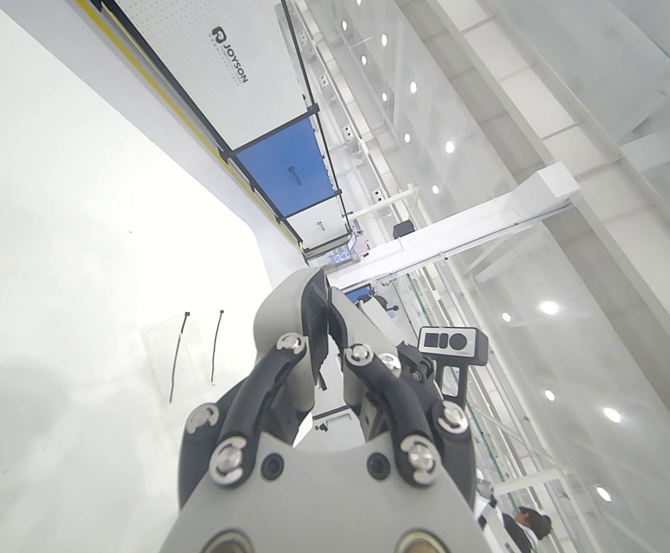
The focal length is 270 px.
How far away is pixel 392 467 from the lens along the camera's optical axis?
0.059 meters

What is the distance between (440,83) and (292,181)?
2669mm

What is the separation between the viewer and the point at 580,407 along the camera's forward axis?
3208mm

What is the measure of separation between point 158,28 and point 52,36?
679 mm

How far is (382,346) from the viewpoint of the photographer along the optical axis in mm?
97

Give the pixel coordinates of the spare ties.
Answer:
(175, 360)

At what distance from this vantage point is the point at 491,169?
339.9cm

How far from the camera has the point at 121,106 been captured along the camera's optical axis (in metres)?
1.333

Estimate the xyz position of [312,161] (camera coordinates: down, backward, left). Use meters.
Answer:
(-1.248, -2.793, 0.248)

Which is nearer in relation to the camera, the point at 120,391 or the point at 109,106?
the point at 120,391

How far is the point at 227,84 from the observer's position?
6.218 ft

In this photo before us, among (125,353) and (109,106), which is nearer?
(125,353)

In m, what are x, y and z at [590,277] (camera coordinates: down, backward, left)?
(0.010, -2.746, -2.711)

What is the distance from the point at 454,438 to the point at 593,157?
357.1cm

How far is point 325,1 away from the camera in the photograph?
503.5 cm

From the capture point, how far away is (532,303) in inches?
139.86

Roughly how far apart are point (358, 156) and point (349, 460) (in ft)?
17.745
